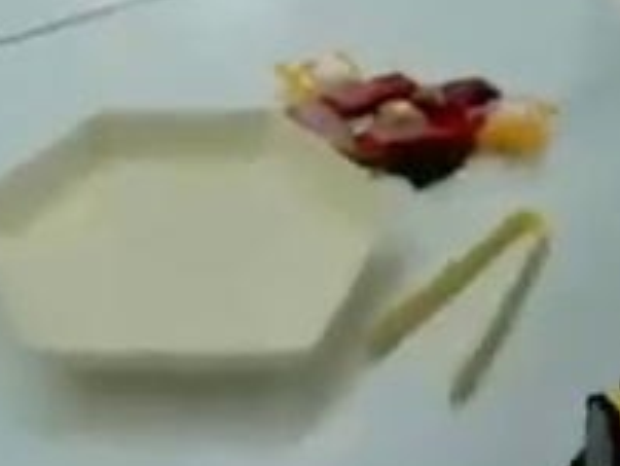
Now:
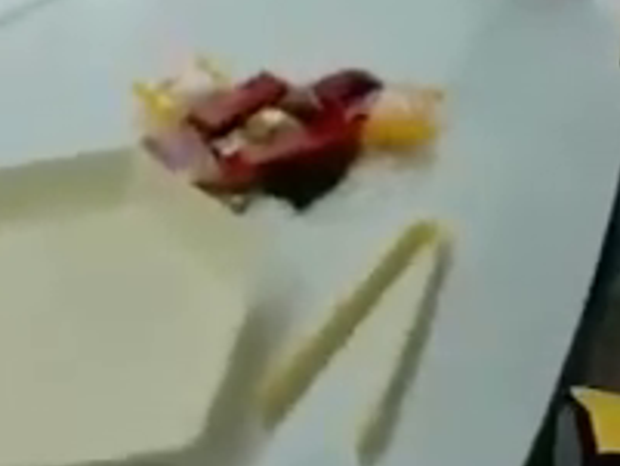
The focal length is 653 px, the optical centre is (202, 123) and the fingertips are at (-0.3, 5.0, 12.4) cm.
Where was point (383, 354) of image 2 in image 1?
[481, 315]
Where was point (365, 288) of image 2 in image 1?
[470, 258]
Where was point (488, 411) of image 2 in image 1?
[566, 376]
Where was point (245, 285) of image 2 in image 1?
[368, 233]
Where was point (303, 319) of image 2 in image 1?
[413, 274]
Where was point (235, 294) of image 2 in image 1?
[361, 237]
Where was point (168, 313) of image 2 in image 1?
[294, 250]
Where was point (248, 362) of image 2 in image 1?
[362, 300]
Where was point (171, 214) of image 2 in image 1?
[303, 168]
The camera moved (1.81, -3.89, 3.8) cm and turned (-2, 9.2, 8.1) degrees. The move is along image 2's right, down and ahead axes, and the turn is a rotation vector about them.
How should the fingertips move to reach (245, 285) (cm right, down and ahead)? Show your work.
Match in image 1: (368, 233)
Lens distortion: small
Without the rotation = (368, 233) rotated by (2, -9.2, -8.1) degrees = (271, 191)
Parallax in y = 191 - 285 = -94 px
Pixels from centre = 191 - 123 = 68 px
Depth = (focal length · move down - pixels from centre · move ahead) / parallax = (653 · (-3.89) - 68 · 3.8) / (-94) = (-2540.17 - 258.4) / (-94) = -2798.57 / (-94) = 29.8 cm
Right of the camera = (x - centre x) · depth / focal length = (245 - 202) · 29.8 / 653 = 2.0 cm
Down from the camera = (y - centre y) · depth / focal length = (285 - 123) · 29.8 / 653 = 7.4 cm
From the fingertips = (right, down, depth) - fingertips = (2.0, 7.4, 29.8) - (-0.3, 5.0, 12.4) = (2.3, 2.4, 17.4) cm
Would the fingertips close on that exact spot? no
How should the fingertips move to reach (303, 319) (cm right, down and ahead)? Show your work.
Match in image 1: (413, 274)
Lens distortion: large, but it has little effect on this depth
Without the rotation = (413, 274) rotated by (2, -9.2, -8.1) degrees = (318, 222)
Parallax in y = 222 - 319 = -97 px
Pixels from centre = 222 - 123 = 99 px
Depth = (focal length · move down - pixels from centre · move ahead) / parallax = (653 · (-3.89) - 99 · 3.8) / (-97) = (-2540.17 - 376.2) / (-97) = -2916.37 / (-97) = 30.1 cm
Right of the camera ≈ 4.9 cm
Down from the camera ≈ 9.4 cm
From the fingertips = (right, down, depth) - fingertips = (4.9, 9.4, 30.1) - (-0.3, 5.0, 12.4) = (5.2, 4.4, 17.7) cm
Would the fingertips close on that exact spot? no
